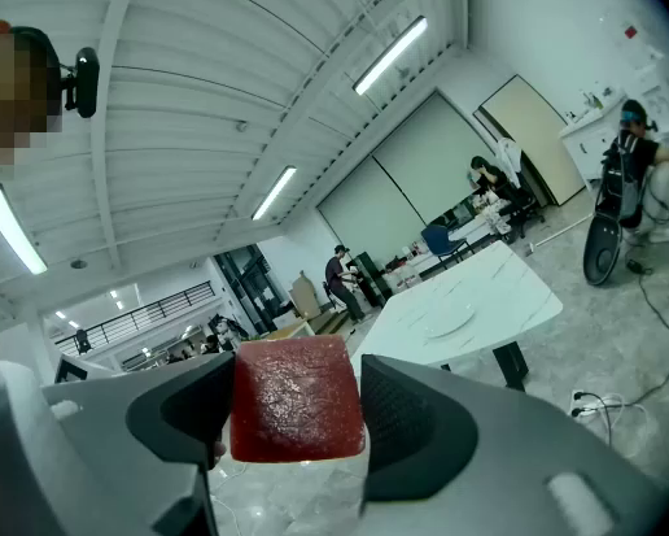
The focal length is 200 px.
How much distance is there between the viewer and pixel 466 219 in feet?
11.62

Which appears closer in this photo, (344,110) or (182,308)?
(344,110)

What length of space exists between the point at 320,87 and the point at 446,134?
8.717 feet

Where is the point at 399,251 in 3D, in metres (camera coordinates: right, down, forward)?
(1.443, -0.364, 4.279)

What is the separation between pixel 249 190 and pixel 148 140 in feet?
5.74

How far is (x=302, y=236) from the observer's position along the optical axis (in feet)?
16.33

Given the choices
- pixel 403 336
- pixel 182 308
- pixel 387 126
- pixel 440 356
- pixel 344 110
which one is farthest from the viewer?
pixel 182 308

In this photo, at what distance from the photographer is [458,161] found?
316.9cm

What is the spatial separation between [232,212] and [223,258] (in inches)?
83.86

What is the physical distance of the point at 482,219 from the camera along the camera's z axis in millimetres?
3150

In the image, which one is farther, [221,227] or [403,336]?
[221,227]

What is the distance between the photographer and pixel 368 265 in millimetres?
3932

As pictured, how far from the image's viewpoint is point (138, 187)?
1.38m

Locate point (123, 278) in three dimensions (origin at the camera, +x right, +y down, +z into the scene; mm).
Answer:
(-3237, 190, 2006)

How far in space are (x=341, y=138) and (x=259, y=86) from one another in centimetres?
215.6

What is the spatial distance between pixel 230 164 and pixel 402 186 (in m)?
3.27

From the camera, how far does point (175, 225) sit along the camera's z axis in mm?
2370

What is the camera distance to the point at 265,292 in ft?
15.97

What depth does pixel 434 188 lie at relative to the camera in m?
3.58

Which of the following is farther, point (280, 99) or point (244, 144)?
point (244, 144)

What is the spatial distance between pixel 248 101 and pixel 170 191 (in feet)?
4.66

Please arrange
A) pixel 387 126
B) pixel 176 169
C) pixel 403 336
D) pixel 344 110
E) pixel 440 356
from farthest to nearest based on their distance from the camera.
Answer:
pixel 387 126 > pixel 344 110 > pixel 176 169 > pixel 403 336 > pixel 440 356

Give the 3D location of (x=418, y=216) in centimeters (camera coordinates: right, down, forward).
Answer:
(174.1, -105.0, 390.7)
